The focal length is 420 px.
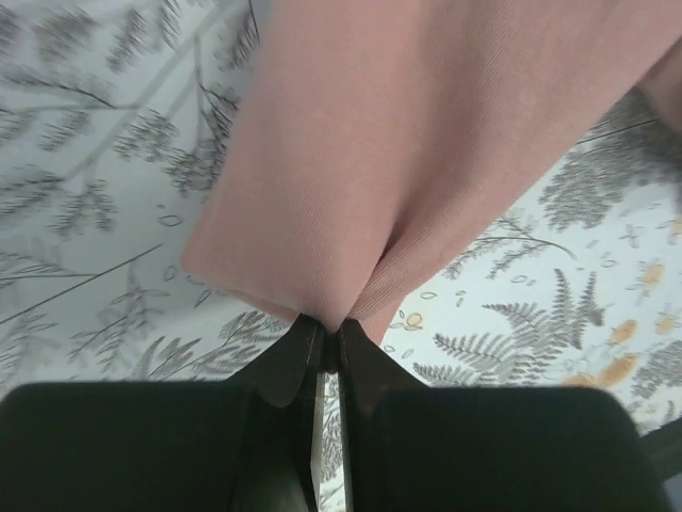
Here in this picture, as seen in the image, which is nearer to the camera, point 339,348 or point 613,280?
point 339,348

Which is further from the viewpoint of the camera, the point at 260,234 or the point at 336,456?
the point at 336,456

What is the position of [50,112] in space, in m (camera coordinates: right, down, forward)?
(-0.079, -0.041, 0.116)

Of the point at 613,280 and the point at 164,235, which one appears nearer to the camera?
the point at 164,235

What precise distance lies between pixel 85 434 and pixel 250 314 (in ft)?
0.459

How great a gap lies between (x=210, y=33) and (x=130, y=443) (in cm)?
11.9

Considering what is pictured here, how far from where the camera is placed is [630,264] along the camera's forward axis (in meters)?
0.231

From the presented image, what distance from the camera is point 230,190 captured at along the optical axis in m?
0.119

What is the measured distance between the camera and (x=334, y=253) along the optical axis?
11.8cm

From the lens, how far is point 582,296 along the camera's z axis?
0.231 meters

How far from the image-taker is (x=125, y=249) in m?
0.141

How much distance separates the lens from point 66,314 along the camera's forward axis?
14.6cm

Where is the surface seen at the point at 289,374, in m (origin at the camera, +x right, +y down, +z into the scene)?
(-0.009, 0.023, 0.082)

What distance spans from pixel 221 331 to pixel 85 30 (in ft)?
0.360

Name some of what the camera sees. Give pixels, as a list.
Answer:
- fabric [405, 160]

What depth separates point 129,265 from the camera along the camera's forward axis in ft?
0.474

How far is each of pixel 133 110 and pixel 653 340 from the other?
334 mm

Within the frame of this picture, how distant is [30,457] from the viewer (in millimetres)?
30
